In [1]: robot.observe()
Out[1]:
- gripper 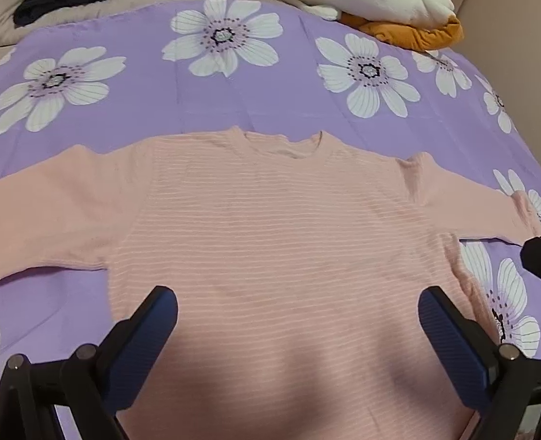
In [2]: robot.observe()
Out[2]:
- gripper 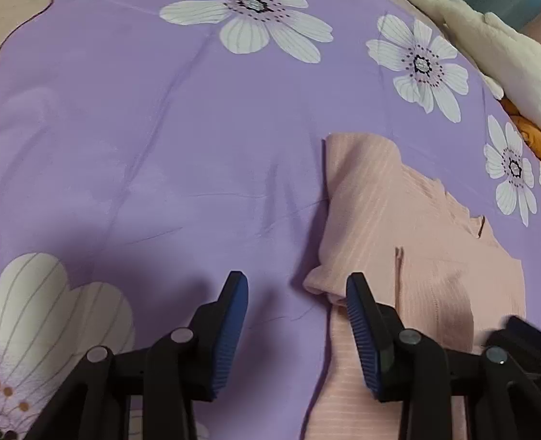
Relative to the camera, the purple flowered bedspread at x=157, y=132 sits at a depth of 0.195 m.
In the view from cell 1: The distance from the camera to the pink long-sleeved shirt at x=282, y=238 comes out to 0.281 m.
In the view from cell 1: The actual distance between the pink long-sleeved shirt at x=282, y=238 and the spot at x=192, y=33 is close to 0.461 m.
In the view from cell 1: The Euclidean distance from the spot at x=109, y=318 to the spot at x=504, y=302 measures 0.451 m.
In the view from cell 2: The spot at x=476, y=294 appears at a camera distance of 0.275 m.
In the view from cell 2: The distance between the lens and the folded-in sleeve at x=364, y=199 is 0.208 m.
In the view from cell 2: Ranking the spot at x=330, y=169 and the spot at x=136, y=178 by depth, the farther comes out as the spot at x=330, y=169.
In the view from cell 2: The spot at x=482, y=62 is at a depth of 0.536 m.
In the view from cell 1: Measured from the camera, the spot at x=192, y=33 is 0.482 m away.
